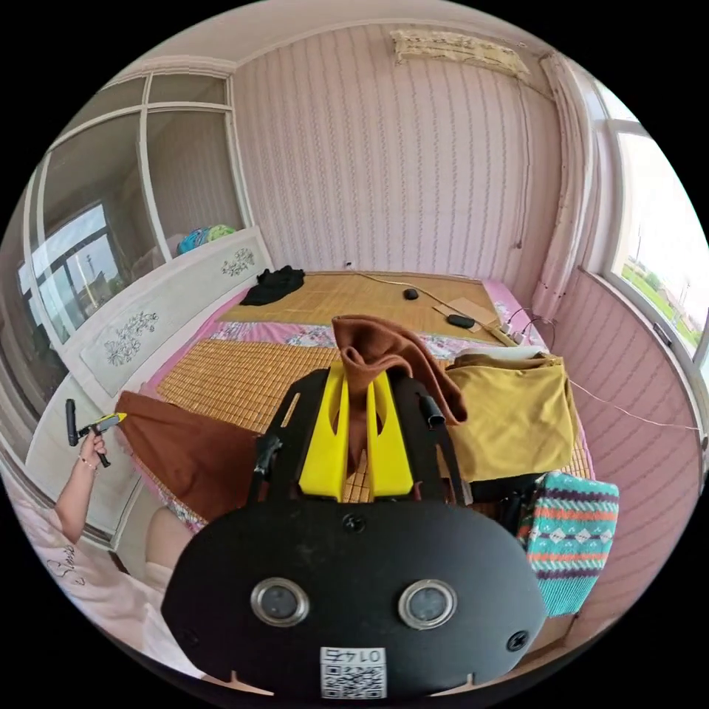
Q: How far does the camera sit from the spot at <193, 500>? Report lengths in cm. Tell me briefly.
A: The depth of the spot at <193, 500> is 43.4 cm.
Q: does the spot at <509, 371> sit further than 90 cm away from the lens
A: no
Q: what is distance of the spot at <526, 365> to the camera
Report lengths in cm. Tell me briefly.
A: The range from the camera to the spot at <526, 365> is 39.2 cm.
Q: Is the separation between the spot at <483, 375> and the camera under 100 cm?
A: yes
Q: How much distance separates the camera from the spot at <481, 391>? Report lengths in cm. Tell me briefly.
A: Relative to the camera, the spot at <481, 391> sits at a depth of 41.1 cm.
Q: What is the distance between the spot at <526, 365> and the spot at <483, 375>, measured point to point? Report lengths in cm. Tell me briefly.
A: distance from the spot at <526, 365> to the spot at <483, 375> is roughly 11.9 cm
